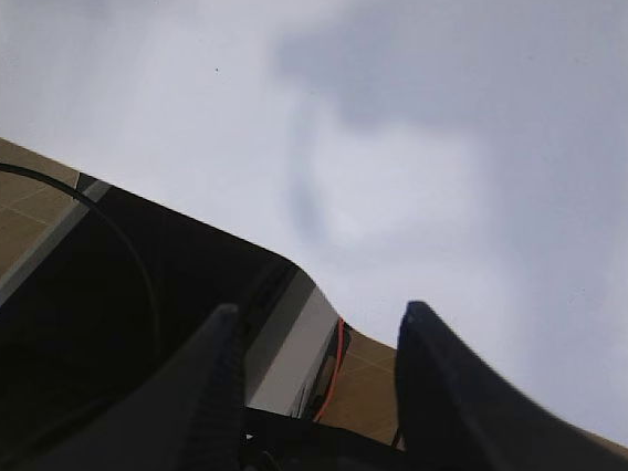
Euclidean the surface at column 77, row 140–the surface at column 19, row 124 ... 1.4 inches.
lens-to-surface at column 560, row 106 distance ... 10.4 inches.
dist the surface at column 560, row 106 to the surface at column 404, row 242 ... 4.1 inches.
